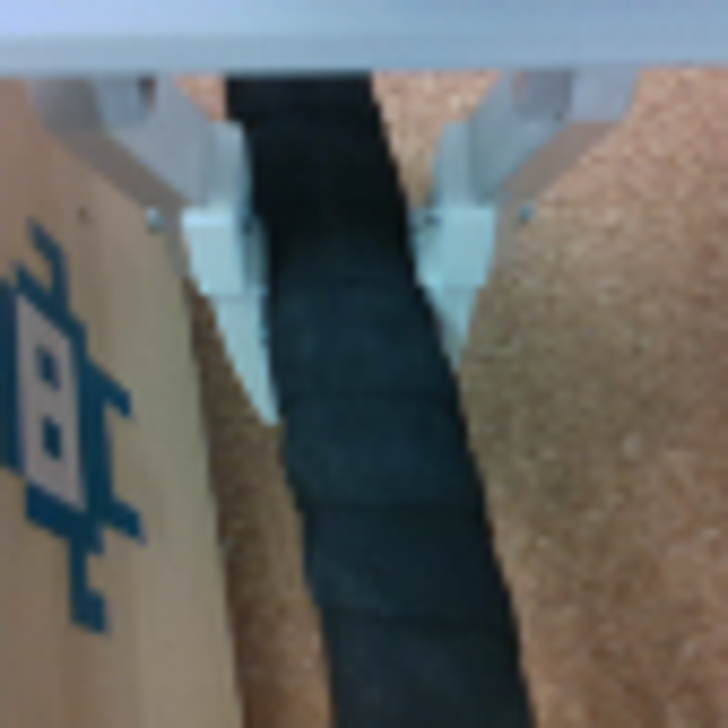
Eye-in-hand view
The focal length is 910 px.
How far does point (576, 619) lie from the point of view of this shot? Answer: 10.5 in.
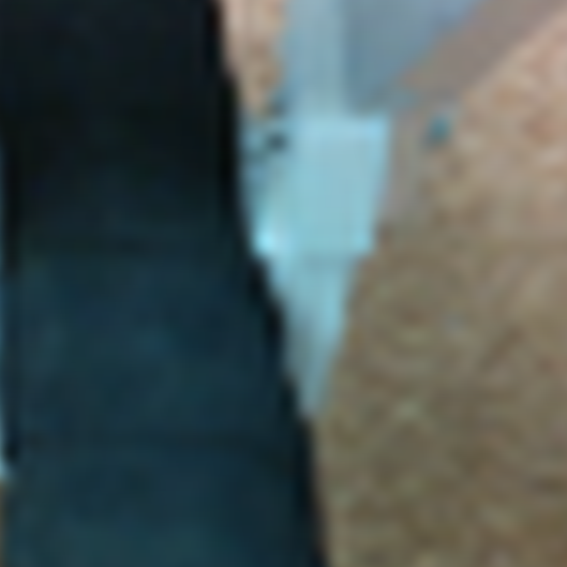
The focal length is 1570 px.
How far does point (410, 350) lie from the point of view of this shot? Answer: 12.2 in.
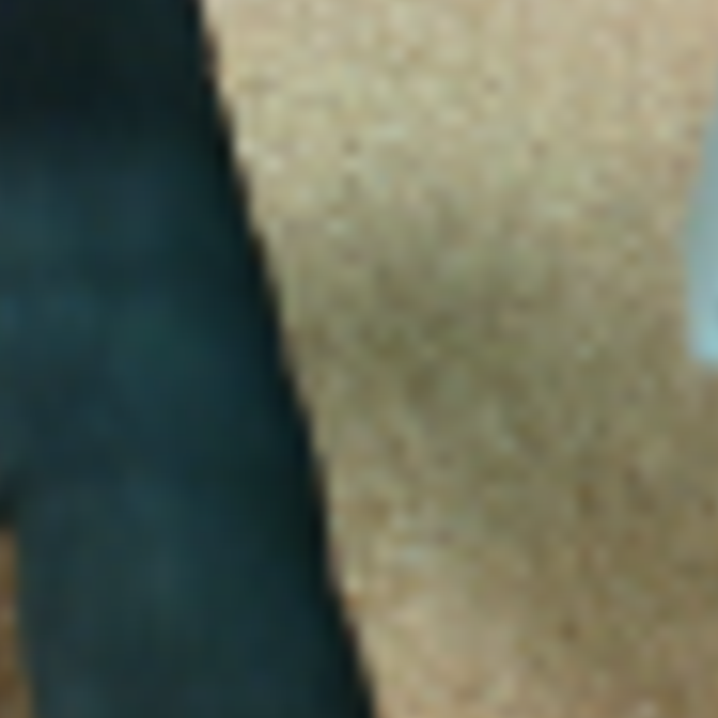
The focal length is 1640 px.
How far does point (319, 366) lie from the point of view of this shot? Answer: 12.3 in.
